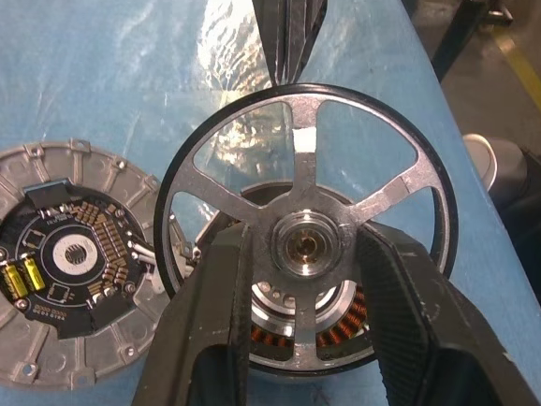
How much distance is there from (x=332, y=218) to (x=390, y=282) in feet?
0.088

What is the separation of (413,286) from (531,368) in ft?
0.555

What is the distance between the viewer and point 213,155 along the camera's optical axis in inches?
9.39

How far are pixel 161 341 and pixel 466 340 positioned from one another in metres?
0.049

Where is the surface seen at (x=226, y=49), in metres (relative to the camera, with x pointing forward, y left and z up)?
(0.296, 0.036, 0.125)

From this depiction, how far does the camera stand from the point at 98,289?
0.131 metres

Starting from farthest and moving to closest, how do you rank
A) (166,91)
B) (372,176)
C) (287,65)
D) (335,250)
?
1. (166,91)
2. (372,176)
3. (287,65)
4. (335,250)

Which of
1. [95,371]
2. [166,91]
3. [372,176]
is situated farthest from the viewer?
[166,91]

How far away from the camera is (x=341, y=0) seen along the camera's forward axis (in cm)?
34.4

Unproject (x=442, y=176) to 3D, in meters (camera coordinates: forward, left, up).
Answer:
(0.098, -0.046, 0.007)

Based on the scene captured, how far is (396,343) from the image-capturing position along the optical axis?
7.1cm

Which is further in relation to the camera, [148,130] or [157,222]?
[148,130]

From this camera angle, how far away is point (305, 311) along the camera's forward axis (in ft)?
0.325

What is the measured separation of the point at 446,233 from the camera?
99 mm

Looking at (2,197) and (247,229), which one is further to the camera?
(2,197)

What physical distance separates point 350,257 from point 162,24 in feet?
0.975

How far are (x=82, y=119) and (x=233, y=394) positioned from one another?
24.5cm

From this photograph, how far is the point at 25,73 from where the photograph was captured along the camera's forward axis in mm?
273

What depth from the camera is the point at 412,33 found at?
323 millimetres

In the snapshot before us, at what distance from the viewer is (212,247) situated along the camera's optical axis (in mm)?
77

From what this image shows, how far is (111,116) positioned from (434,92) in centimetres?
24.2

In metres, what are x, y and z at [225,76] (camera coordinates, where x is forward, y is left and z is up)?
(0.280, 0.035, 0.097)
